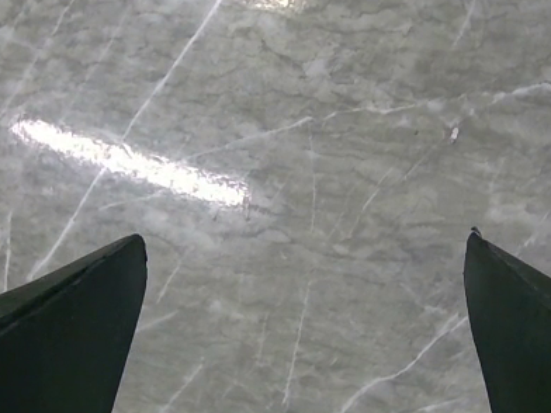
real distance the spot at [544, 266] to the spot at [539, 302] (cm) = 24.4
the spot at [539, 302]/the spot at [523, 269] closer to camera = spot at [539, 302]
further back: the spot at [550, 340] or the spot at [544, 266] = spot at [544, 266]
